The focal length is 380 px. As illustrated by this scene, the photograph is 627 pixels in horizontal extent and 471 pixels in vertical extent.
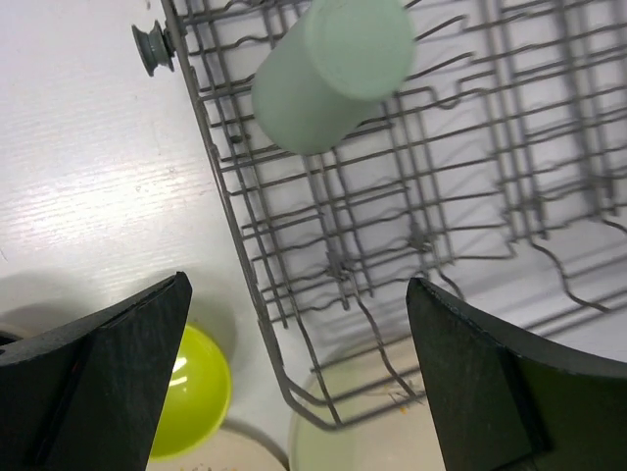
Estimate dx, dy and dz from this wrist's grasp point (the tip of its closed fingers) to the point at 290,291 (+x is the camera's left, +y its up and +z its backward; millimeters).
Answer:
(13, -30, -196)

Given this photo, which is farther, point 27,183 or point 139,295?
point 27,183

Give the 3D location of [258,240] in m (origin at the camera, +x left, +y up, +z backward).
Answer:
(0.047, -0.002, -0.333)

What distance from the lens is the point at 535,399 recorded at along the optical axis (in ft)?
0.212

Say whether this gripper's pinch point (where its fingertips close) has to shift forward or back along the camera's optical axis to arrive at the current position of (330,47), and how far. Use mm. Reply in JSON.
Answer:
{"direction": "forward", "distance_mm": 42}

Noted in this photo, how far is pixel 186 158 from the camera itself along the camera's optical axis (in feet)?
1.049

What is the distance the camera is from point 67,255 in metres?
0.312

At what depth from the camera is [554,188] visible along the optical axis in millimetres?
382

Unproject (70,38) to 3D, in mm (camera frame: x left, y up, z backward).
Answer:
(188, 154, -294)

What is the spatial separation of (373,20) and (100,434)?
0.205m

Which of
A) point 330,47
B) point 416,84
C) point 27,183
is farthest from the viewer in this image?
point 416,84

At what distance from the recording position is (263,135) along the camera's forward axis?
32.8cm

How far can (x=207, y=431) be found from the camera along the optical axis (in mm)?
296

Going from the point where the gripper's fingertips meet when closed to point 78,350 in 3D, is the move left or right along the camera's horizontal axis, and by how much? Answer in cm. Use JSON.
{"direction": "left", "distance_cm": 4.4}

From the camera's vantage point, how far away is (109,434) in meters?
0.092

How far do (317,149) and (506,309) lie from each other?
0.848 feet

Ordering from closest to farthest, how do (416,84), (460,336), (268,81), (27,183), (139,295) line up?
(460,336)
(139,295)
(268,81)
(27,183)
(416,84)

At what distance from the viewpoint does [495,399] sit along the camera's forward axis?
0.079 m

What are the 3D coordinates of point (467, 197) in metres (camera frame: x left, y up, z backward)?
(-0.150, 0.039, -0.368)

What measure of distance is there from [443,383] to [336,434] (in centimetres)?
29.8

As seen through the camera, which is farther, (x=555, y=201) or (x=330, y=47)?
(x=555, y=201)

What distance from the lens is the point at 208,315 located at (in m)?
0.338

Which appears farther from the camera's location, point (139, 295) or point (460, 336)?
point (139, 295)

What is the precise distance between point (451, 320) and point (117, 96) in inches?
12.22

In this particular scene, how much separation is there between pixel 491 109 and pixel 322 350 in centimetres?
27.9

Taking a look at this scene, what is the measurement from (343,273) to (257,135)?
143 mm

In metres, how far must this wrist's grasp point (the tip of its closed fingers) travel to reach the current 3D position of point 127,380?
0.068
